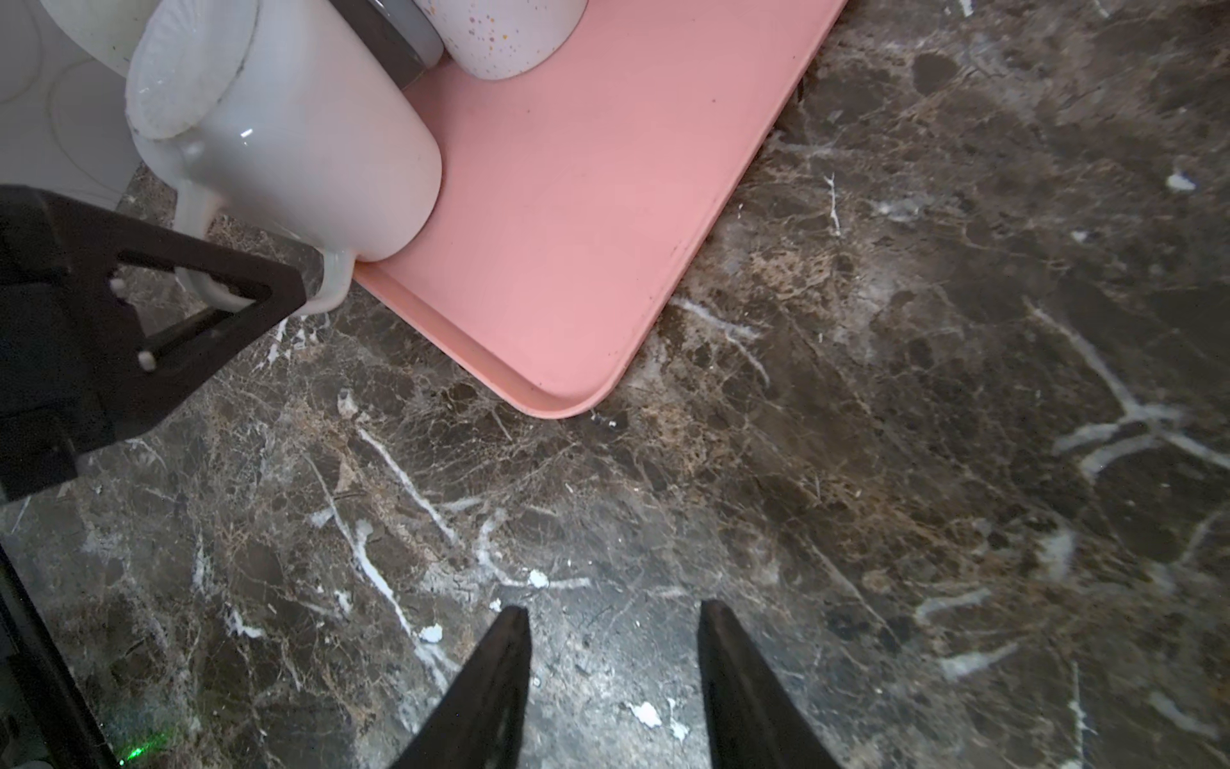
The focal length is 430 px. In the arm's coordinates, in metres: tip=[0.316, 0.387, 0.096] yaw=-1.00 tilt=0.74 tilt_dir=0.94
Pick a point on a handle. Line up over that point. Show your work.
Handle: at (198, 204)
Spot straight below the gripper: (674, 559)
Gap right in the picture ≈ -0.161 m
Gap up in the picture ≈ 0.126 m
Picture right, in the arm's axes = (cos(yaw), sin(yaw)) = (cos(-1.00), sin(-1.00)) = (0.540, -0.841)
Picture up, in the arm's axes = (-sin(yaw), cos(yaw)) = (0.841, 0.540)
Move = gap right × picture right + gap up × picture up = -0.161 × (0.540, -0.841) + 0.126 × (0.841, 0.540) = (0.019, 0.203) m
New position = tip + move = (0.316, 0.387) + (0.019, 0.203) = (0.335, 0.590) m
Length of the move = √(0.019² + 0.203²) = 0.204 m
Already lined up (within 0.02 m)? 0.204 ≥ 0.02, so no
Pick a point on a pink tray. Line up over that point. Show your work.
Pink tray: at (599, 153)
Spot straight below the gripper: (674, 559)
Gap right in the picture ≈ -0.028 m
Gap up in the picture ≈ 0.173 m
Picture right, in the arm's axes = (cos(yaw), sin(yaw)) = (cos(-1.00), sin(-1.00)) = (0.540, -0.841)
Picture up, in the arm's axes = (-sin(yaw), cos(yaw)) = (0.841, 0.540)
Move = gap right × picture right + gap up × picture up = -0.028 × (0.540, -0.841) + 0.173 × (0.841, 0.540) = (0.130, 0.117) m
New position = tip + move = (0.316, 0.387) + (0.130, 0.117) = (0.446, 0.504) m
Length of the move = √(0.130² + 0.117²) = 0.175 m
Already lined up (within 0.02 m)? 0.175 ≥ 0.02, so no
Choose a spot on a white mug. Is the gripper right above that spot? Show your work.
White mug: at (271, 118)
Spot straight below the gripper: (674, 559)
Gap right in the picture ≈ -0.127 m
Gap up in the picture ≈ 0.150 m
Picture right, in the arm's axes = (cos(yaw), sin(yaw)) = (cos(-1.00), sin(-1.00)) = (0.540, -0.841)
Picture up, in the arm's axes = (-sin(yaw), cos(yaw)) = (0.841, 0.540)
Move = gap right × picture right + gap up × picture up = -0.127 × (0.540, -0.841) + 0.150 × (0.841, 0.540) = (0.058, 0.188) m
New position = tip + move = (0.316, 0.387) + (0.058, 0.188) = (0.374, 0.575) m
Length of the move = √(0.058² + 0.188²) = 0.197 m
Lined up (within 0.02 m)? 0.197 ≥ 0.02, so no
